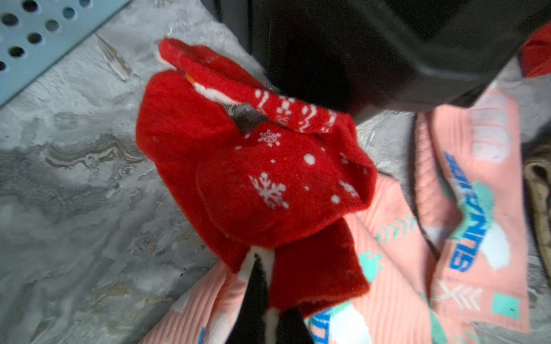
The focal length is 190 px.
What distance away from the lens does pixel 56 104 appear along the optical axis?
157 millimetres

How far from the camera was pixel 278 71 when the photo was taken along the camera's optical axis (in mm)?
154

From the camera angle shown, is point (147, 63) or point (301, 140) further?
point (147, 63)

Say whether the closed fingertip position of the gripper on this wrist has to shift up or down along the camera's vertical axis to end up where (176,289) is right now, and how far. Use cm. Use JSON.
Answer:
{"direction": "down", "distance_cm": 3.7}

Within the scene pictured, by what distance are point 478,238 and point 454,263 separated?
23 mm

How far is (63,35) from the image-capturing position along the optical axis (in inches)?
6.06

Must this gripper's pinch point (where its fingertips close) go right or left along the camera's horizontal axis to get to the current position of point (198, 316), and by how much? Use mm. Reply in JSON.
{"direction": "left", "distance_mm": 47}

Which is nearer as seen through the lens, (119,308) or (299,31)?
(299,31)

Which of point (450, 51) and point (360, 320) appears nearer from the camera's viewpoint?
point (450, 51)

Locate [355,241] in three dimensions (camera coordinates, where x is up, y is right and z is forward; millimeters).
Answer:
(-45, 51, 118)

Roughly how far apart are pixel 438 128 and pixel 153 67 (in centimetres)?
25.7

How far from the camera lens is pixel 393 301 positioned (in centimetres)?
12.3

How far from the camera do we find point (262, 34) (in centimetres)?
14.0

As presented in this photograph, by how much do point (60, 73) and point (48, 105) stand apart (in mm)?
28

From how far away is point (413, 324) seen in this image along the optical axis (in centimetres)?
12.6

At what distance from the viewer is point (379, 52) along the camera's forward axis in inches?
2.68

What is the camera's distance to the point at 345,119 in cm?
10.9

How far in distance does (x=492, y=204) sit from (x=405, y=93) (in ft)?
0.509

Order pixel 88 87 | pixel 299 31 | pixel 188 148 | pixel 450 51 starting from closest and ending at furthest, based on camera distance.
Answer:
pixel 450 51
pixel 299 31
pixel 188 148
pixel 88 87

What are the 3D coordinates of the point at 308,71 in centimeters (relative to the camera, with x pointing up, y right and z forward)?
(5.4, 2.3, 12.2)

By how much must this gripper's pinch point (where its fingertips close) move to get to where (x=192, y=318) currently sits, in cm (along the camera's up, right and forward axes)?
(-4.3, -5.0, 2.7)

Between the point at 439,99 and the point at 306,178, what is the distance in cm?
6.5

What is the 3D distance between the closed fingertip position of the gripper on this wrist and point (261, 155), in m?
0.058

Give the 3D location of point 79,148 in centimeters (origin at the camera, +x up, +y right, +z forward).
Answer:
(1.1, -15.3, 15.3)

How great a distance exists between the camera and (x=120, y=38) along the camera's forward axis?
173 millimetres

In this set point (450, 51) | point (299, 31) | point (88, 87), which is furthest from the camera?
point (88, 87)

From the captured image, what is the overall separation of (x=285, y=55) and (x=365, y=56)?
0.071 m
